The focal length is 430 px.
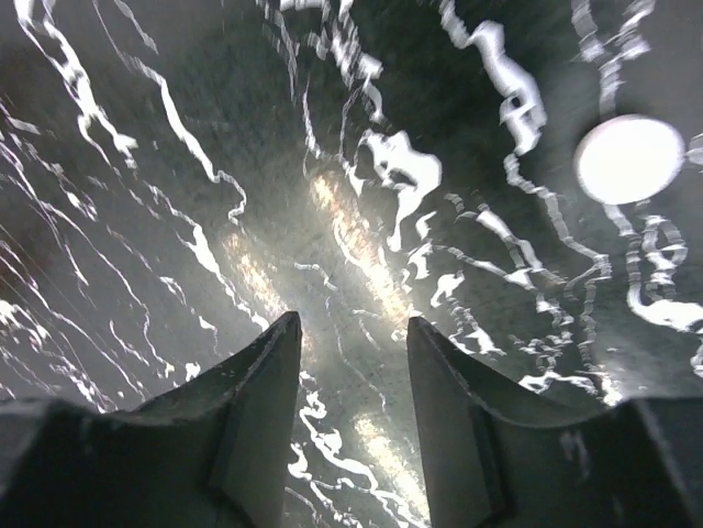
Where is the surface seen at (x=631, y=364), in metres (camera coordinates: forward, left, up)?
(0.215, -0.139, -0.048)

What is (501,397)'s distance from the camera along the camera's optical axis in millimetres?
78

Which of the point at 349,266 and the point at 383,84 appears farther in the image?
the point at 349,266

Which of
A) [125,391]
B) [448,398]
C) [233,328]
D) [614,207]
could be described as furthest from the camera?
[125,391]

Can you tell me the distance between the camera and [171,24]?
189 millimetres

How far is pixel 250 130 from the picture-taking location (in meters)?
0.20

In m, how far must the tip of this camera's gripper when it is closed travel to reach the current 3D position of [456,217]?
0.08

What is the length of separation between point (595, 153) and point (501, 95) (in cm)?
4.3

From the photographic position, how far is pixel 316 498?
339 mm

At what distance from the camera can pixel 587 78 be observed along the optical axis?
161mm

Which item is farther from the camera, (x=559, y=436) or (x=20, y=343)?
(x=20, y=343)

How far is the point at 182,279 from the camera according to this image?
0.26 meters

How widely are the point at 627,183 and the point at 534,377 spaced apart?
11.6 centimetres

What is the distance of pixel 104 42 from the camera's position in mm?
200

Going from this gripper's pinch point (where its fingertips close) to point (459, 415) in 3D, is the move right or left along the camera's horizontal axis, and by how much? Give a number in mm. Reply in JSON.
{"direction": "right", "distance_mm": 20}

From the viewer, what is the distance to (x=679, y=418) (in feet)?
0.11

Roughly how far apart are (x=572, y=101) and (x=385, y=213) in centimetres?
9.1

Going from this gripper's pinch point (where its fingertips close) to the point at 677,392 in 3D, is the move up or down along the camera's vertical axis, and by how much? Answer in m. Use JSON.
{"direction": "down", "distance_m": 0.043}

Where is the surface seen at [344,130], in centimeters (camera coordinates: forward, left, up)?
(19.3, 0.5, 6.2)

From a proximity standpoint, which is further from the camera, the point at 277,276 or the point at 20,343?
the point at 20,343

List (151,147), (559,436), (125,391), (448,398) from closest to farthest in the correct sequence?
(559,436), (448,398), (151,147), (125,391)

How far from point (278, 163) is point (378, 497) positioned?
25.4cm

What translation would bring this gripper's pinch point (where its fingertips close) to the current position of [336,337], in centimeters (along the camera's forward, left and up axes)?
(10.4, 0.9, -2.1)

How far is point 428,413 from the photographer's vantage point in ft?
0.36

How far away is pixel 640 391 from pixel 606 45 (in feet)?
0.55

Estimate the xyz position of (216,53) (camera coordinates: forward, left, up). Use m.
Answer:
(0.190, 0.062, 0.096)

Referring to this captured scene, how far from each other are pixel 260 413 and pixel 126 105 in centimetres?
19.0
